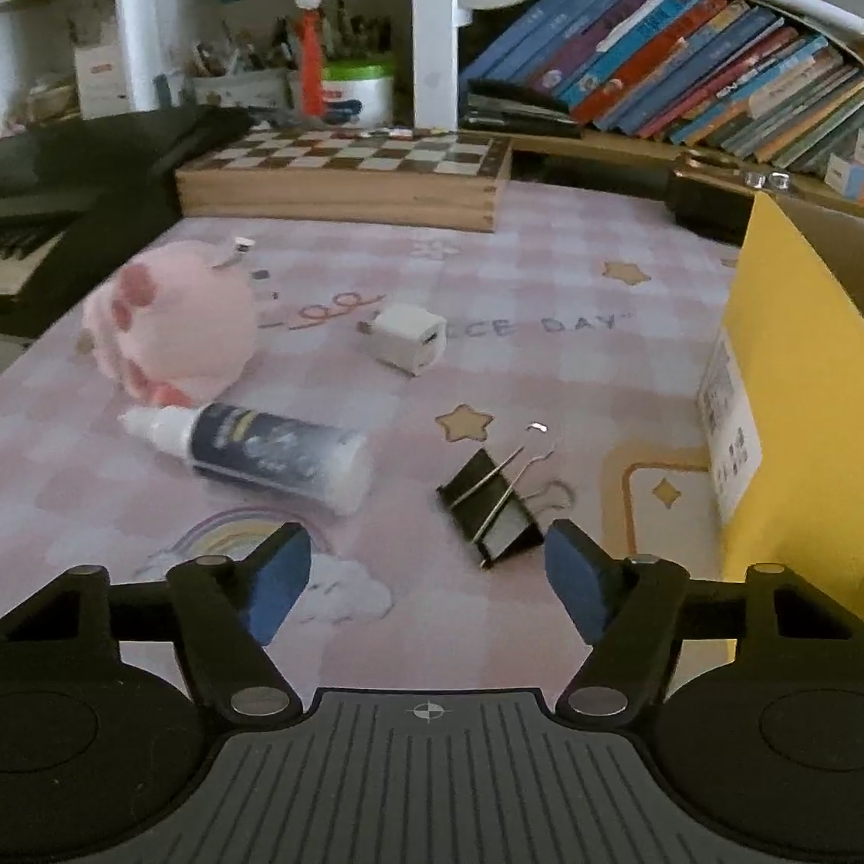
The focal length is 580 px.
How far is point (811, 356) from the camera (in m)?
0.154
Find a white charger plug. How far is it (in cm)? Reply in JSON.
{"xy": [408, 336], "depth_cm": 28.6}
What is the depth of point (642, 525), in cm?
22.1
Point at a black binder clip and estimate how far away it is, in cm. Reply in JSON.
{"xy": [495, 506], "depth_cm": 21.0}
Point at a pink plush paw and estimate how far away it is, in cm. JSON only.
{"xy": [175, 329], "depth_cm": 24.2}
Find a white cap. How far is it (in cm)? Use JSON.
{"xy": [162, 427], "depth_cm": 23.2}
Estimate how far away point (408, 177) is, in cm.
42.4
